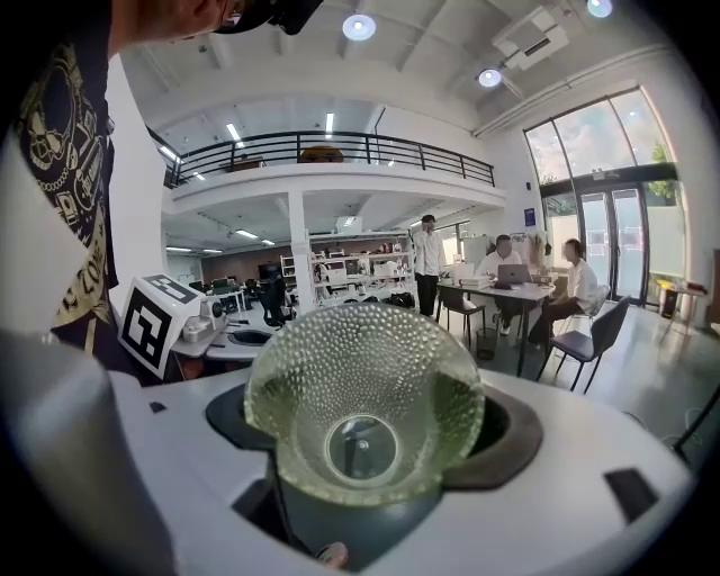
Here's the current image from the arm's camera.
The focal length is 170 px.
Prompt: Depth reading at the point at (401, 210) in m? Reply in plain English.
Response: It's about 4.85 metres away.

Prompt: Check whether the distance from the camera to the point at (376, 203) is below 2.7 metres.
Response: no

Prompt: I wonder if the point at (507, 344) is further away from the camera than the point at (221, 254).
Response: no

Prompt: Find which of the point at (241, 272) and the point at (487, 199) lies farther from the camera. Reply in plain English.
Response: The point at (241, 272) is the farther one.

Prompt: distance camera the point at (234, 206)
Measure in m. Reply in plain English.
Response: Around 3.01 metres.

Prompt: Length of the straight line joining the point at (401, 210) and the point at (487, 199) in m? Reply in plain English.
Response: About 2.41 metres.

